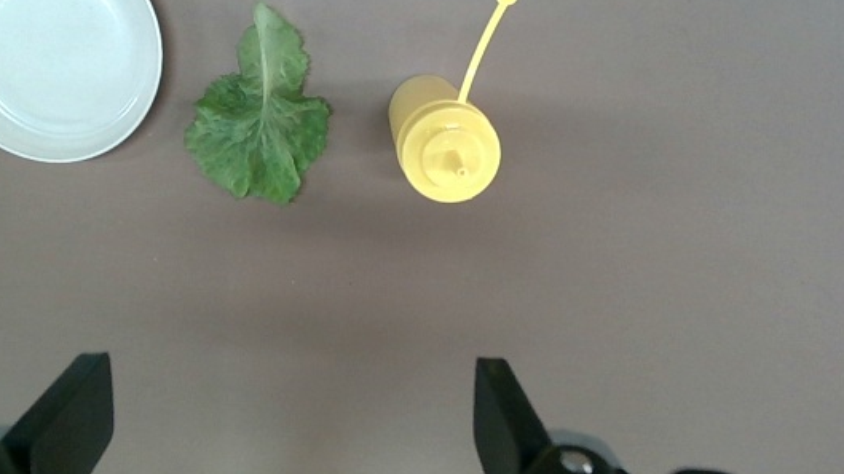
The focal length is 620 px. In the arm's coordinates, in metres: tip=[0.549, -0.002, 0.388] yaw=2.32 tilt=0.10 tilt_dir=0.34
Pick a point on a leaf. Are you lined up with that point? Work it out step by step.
Leaf: at (257, 133)
Where the gripper would land: (341, 123)
Gap right in the picture ≈ -0.073 m
Gap up in the picture ≈ -0.005 m
Picture right, in the arm's axes = (cos(yaw), sin(yaw)) = (cos(2.32), sin(2.32)) = (-0.681, 0.732)
Picture up, in the arm's axes = (-sin(yaw), cos(yaw)) = (-0.732, -0.681)
Move = gap right · picture right + gap up · picture up = -0.073 · (-0.681, 0.732) + (-0.005) · (-0.732, -0.681) = (0.053, -0.050) m
Goal = tip + move = (0.549, -0.002) + (0.053, -0.050) = (0.602, -0.052) m
Distance to move = √(0.053² + (-0.050)²) = 0.073 m
Lined up (within 0.02 m)? 0.073 ≥ 0.02, so no
